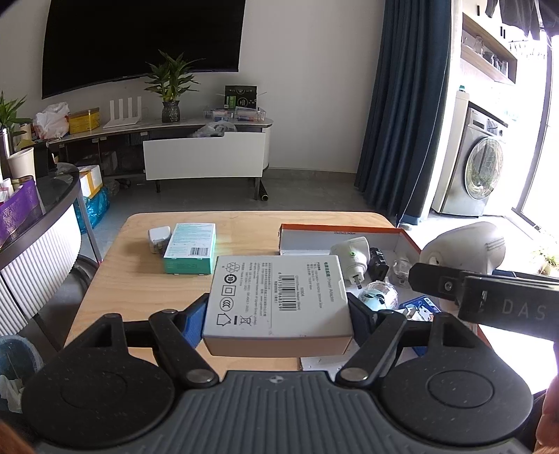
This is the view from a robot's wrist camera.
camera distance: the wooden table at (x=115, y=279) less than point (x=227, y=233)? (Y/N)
Y
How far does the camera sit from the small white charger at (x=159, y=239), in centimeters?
38.7 centimeters
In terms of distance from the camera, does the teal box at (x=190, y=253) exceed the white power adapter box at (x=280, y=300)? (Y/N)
Y
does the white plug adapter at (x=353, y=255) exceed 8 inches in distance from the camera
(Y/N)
Y
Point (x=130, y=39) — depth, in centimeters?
101.8 centimeters
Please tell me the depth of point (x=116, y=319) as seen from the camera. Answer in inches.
3.2 inches
